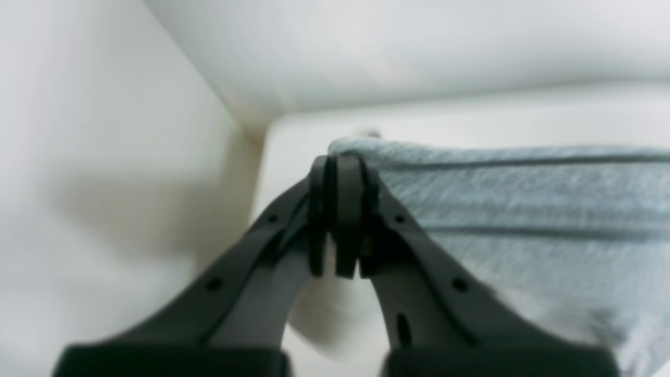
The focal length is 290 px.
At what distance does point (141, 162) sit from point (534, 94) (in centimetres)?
74.4

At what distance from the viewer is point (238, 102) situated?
0.668m

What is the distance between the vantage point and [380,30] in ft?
1.601

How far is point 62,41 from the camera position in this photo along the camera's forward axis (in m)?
0.371

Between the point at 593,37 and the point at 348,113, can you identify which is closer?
the point at 593,37

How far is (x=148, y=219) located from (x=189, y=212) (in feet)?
0.284

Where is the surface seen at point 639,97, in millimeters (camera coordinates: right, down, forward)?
(532, -167, 495)

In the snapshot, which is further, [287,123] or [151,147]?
[287,123]

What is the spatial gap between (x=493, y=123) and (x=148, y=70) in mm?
646

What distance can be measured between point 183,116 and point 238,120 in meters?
0.164

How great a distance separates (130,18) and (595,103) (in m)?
0.821

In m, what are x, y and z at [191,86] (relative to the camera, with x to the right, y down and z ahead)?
(-0.306, -0.216, 0.580)

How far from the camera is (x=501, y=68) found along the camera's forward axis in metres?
0.523

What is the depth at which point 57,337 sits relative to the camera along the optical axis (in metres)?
0.382

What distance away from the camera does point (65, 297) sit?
0.390 meters

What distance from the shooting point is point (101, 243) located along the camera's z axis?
432mm

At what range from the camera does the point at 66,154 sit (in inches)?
15.14

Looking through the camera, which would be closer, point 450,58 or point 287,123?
point 450,58

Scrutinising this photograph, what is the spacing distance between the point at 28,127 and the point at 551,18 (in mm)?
752

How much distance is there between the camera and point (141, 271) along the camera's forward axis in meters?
0.492

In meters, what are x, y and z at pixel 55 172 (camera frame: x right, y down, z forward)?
(-0.379, -0.025, 0.372)
